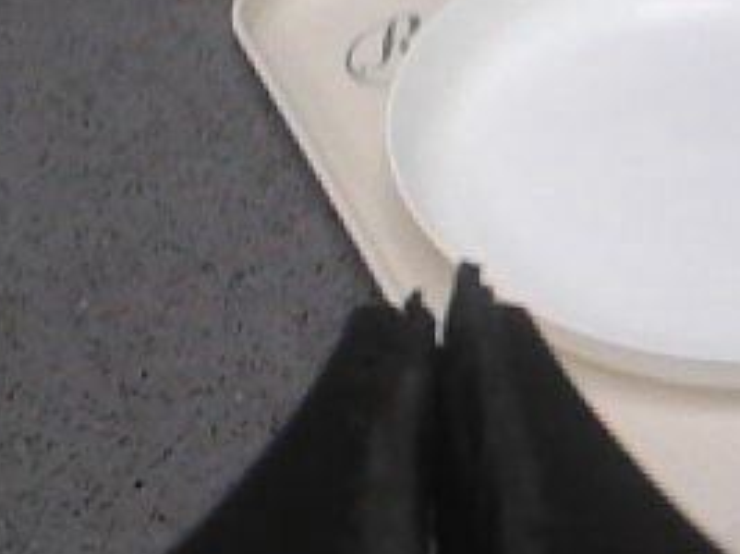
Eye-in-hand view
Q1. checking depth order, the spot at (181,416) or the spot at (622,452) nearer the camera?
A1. The spot at (622,452).

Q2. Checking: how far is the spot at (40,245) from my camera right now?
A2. 15.3 inches.

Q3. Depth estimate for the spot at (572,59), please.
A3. 16.3 inches.

